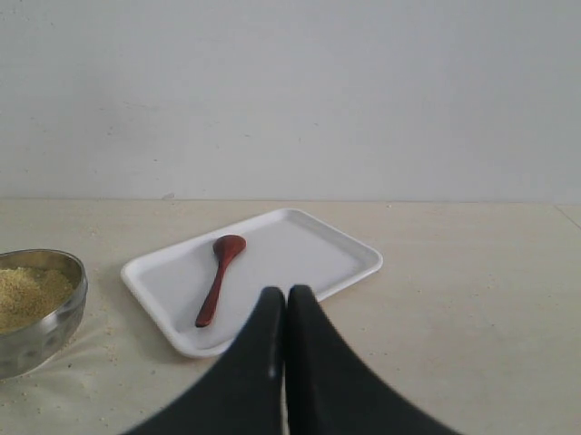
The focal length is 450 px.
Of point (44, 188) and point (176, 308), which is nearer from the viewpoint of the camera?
point (176, 308)

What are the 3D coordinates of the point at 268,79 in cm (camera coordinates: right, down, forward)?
(-2.8, -16.6, 62.5)

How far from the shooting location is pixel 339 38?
596 mm

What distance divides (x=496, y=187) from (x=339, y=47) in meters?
0.317

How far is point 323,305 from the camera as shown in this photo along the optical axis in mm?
466

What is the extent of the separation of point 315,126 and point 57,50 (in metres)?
0.373

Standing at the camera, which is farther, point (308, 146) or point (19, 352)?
point (308, 146)

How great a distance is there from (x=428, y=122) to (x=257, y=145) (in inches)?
9.80

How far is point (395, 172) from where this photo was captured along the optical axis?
0.677 m

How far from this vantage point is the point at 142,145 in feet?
2.230

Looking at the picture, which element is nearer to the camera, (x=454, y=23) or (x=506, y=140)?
(x=454, y=23)

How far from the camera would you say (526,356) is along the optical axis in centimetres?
40.1

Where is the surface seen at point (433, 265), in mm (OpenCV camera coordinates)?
(172, 81, 533)

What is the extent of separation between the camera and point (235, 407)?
6.5cm

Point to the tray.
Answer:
(327, 255)

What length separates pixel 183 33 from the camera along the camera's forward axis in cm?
60.5

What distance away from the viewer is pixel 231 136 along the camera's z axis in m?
0.665

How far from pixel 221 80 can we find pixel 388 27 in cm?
23.4

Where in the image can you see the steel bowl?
[36, 313]
